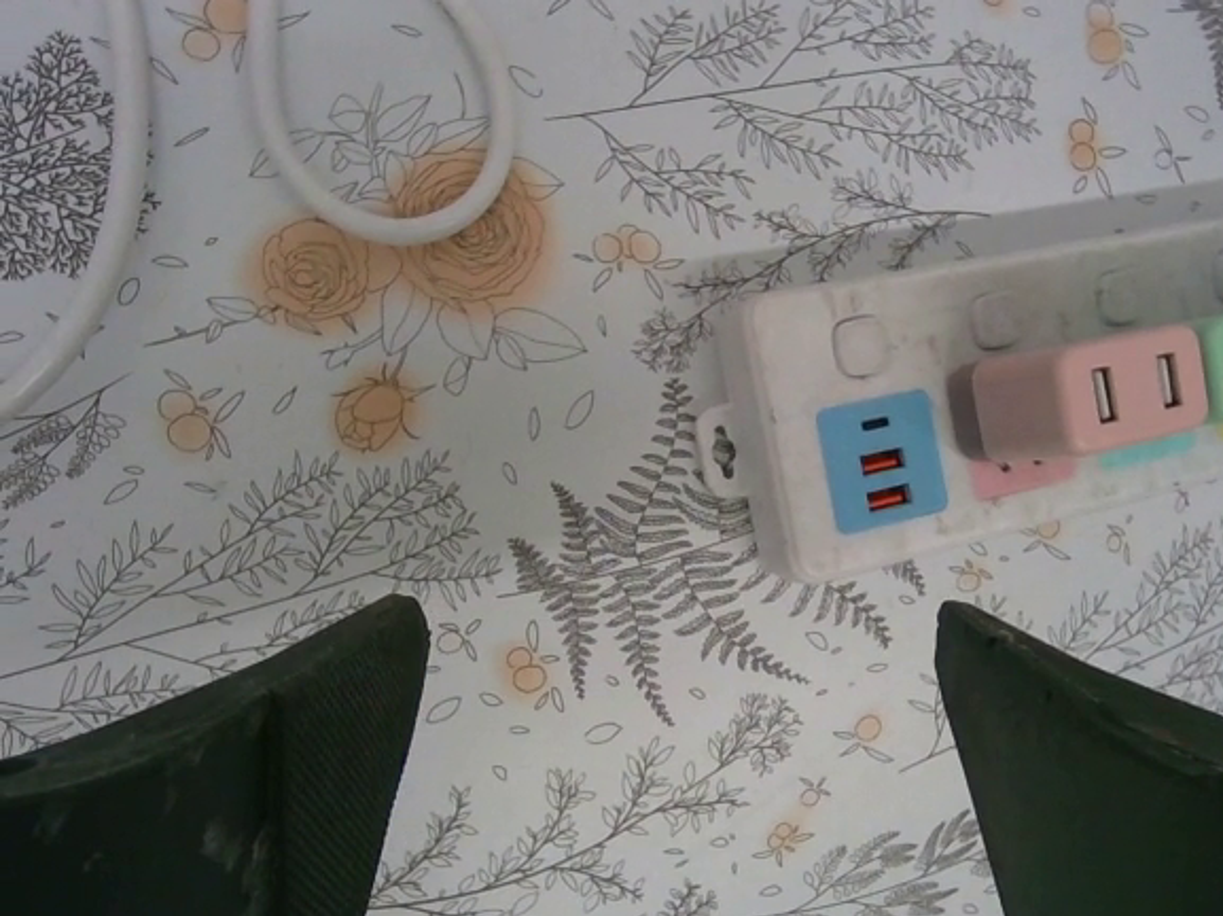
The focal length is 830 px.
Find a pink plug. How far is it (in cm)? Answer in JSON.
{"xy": [1124, 391], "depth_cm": 18.7}
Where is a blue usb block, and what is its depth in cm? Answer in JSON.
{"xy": [878, 444], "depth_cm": 22.3}
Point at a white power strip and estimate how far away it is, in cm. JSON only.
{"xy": [808, 350], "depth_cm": 21.7}
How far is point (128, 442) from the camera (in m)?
0.209
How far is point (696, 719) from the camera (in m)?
0.246
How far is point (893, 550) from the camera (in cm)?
22.5
